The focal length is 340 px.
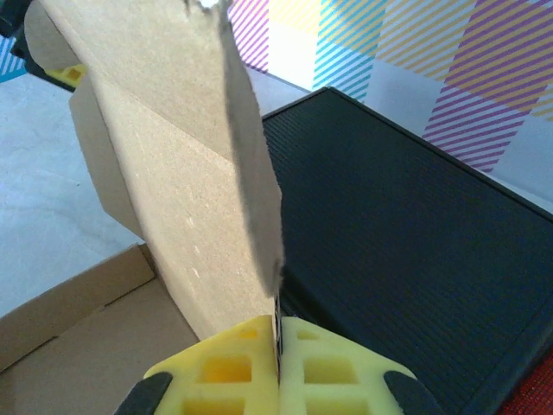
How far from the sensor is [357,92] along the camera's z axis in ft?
1.49

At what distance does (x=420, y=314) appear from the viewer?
0.21m

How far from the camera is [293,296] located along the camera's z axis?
23.5 cm

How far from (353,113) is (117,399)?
324 millimetres

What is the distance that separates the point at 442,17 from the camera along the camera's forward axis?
33.5 centimetres

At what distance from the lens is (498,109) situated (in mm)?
347

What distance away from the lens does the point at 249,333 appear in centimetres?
8.1

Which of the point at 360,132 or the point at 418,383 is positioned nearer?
the point at 418,383

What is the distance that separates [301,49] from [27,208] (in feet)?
1.29

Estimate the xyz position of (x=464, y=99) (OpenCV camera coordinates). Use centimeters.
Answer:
(20.8, -11.8, 36.5)

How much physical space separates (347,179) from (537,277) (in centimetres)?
15.0

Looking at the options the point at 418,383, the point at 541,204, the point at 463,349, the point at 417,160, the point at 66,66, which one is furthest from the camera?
the point at 541,204

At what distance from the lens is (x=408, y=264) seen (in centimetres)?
23.6

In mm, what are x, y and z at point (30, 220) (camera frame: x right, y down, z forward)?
(-252, 12, 351)

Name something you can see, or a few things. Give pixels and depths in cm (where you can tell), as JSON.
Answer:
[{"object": "lid panel", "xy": [164, 173]}, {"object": "box floor", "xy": [78, 345], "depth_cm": 26.0}]

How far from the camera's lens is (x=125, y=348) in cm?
25.7

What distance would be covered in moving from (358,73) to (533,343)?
350 millimetres

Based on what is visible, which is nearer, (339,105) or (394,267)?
(394,267)
